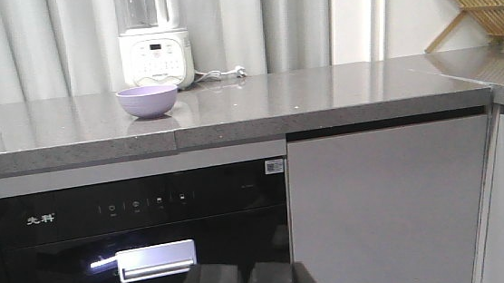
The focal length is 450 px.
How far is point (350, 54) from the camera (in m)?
1.551
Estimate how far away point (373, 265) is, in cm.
108.2
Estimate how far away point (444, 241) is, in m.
1.094
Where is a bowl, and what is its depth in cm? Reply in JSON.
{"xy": [146, 101], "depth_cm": 95.3}
